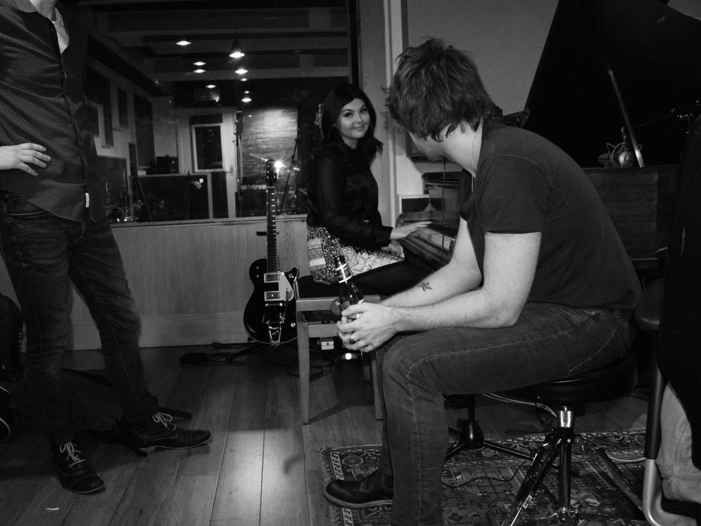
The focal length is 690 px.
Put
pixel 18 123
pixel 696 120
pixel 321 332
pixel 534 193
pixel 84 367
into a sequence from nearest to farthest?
pixel 696 120 < pixel 534 193 < pixel 18 123 < pixel 321 332 < pixel 84 367

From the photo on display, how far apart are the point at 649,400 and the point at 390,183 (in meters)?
2.86

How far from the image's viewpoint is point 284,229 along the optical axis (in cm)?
408

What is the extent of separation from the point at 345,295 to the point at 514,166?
1.82 feet

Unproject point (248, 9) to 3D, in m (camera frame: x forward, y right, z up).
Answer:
(4.12, -0.60, 1.51)

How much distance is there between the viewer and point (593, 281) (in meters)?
1.57

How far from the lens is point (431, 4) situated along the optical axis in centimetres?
376

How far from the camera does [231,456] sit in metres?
2.42

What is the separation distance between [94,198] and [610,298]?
5.11ft

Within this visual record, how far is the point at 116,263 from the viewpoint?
7.64ft

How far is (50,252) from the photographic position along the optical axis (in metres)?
2.08

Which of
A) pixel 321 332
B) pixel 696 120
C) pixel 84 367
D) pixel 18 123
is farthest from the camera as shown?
pixel 84 367

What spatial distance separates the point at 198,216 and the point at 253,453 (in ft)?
6.79

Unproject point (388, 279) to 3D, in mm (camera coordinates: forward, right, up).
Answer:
(2848, 156, -67)

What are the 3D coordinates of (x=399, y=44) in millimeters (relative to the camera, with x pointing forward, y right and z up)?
(3902, 276, 1228)

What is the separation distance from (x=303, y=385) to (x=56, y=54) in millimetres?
1463

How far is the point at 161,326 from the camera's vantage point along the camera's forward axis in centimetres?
408

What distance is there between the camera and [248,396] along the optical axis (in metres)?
3.10

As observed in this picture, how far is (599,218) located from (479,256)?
0.28m

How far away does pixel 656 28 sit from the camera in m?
2.42

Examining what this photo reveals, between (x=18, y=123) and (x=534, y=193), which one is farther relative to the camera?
(x=18, y=123)

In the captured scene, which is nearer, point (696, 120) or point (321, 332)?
point (696, 120)
